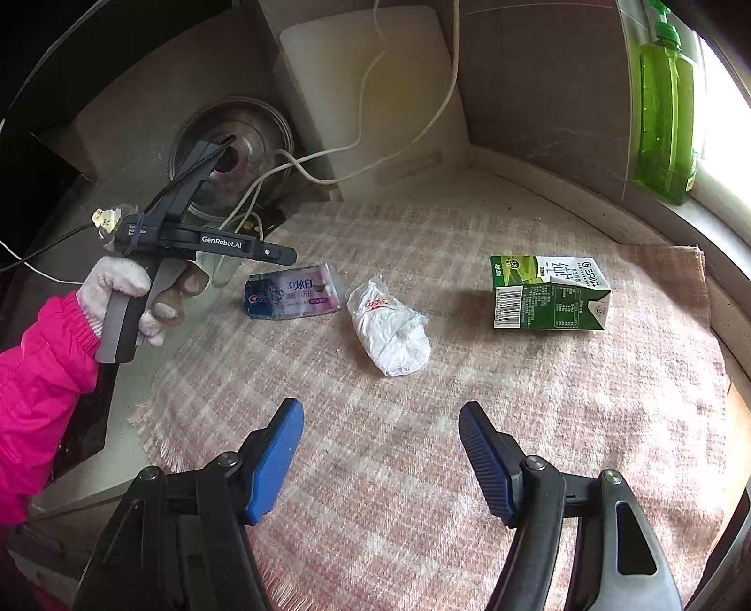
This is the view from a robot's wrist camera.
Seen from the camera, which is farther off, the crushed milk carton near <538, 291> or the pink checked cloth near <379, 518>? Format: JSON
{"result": "crushed milk carton"}

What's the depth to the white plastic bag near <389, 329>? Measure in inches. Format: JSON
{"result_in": 10.1}

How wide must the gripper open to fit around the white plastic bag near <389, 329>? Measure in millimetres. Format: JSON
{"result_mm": 58}

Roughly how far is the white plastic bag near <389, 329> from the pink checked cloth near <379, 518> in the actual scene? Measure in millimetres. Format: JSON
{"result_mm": 157}

